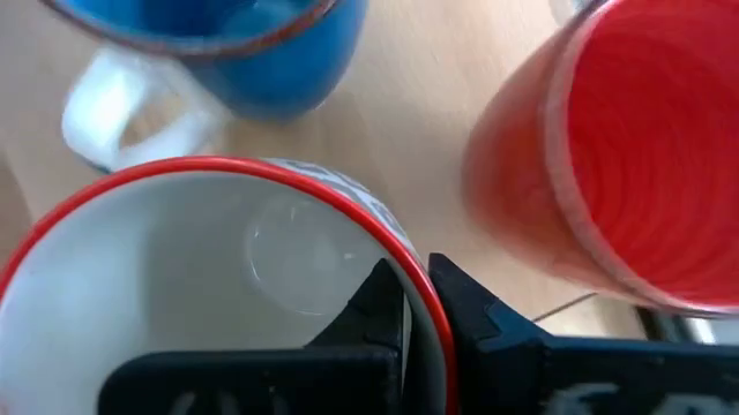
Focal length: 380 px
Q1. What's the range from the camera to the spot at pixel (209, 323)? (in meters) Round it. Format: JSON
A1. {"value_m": 0.13}

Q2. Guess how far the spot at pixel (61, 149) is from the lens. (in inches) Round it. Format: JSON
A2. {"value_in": 8}

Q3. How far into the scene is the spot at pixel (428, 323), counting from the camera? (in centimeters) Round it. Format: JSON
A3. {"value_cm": 7}

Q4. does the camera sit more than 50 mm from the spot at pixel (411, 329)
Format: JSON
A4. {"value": true}

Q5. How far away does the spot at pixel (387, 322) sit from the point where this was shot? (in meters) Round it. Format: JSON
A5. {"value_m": 0.07}

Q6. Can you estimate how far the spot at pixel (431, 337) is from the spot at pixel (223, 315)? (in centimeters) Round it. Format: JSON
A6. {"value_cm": 9}

